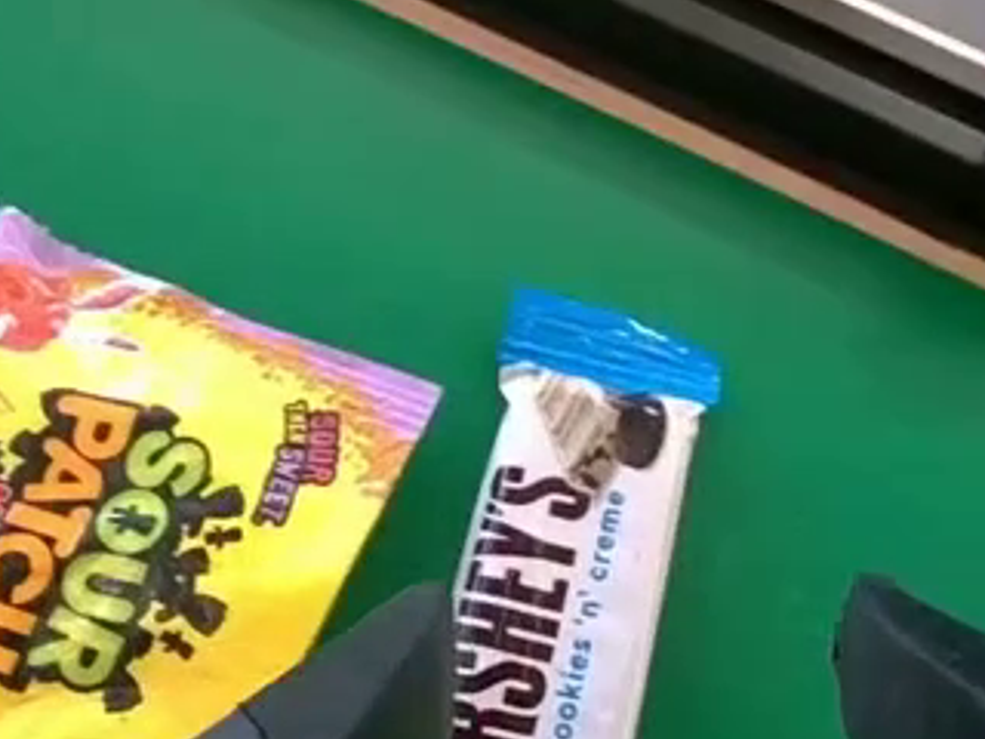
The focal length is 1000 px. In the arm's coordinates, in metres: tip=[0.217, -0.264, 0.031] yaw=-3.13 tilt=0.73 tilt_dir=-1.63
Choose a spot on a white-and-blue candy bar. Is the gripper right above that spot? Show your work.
White-and-blue candy bar: pixel (561, 663)
Spot straight below the gripper: (626, 659)
Gap right in the image ≈ -0.008 m
Gap up in the image ≈ -0.001 m
Image right, in the arm's axes = (cos(yaw), sin(yaw)) = (cos(-3.13), sin(-3.13)) = (-1.000, -0.012)
Image up, in the arm's axes = (-sin(yaw), cos(yaw)) = (0.012, -1.000)
Move = gap right × image right + gap up × image up = -0.008 × (-1.000, -0.012) + (-0.001) × (0.012, -1.000) = (0.008, 0.001) m
New position = tip + move = (0.217, -0.264) + (0.008, 0.001) = (0.225, -0.263) m
Length of the move = √(0.008² + 0.001²) = 0.008 m
Lined up (within 0.02 m)? 0.008 < 0.02, so yes
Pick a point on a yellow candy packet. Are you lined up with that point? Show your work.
Yellow candy packet: pixel (50, 524)
Spot straight below the gripper: (626, 659)
Gap right in the image ≈ -0.076 m
Gap up in the image ≈ 0.015 m
Image right, in the arm's axes = (cos(yaw), sin(yaw)) = (cos(-3.13), sin(-3.13)) = (-1.000, -0.012)
Image up, in the arm's axes = (-sin(yaw), cos(yaw)) = (0.012, -1.000)
Move = gap right × image right + gap up × image up = -0.076 × (-1.000, -0.012) + 0.015 × (0.012, -1.000) = (0.076, -0.014) m
New position = tip + move = (0.217, -0.264) + (0.076, -0.014) = (0.293, -0.278) m
Length of the move = √(0.076² + (-0.014)²) = 0.077 m
Lined up (within 0.02 m)? 0.077 ≥ 0.02, so no
